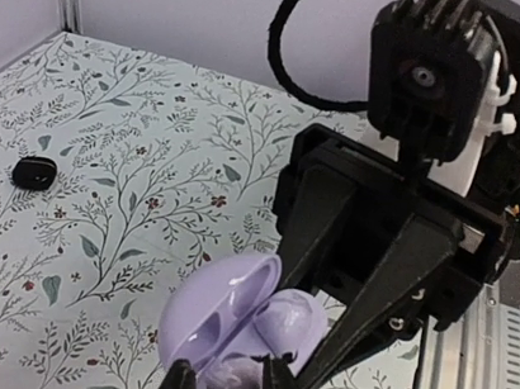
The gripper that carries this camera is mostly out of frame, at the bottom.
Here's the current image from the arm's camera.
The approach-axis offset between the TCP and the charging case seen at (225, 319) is 2.0 centimetres.
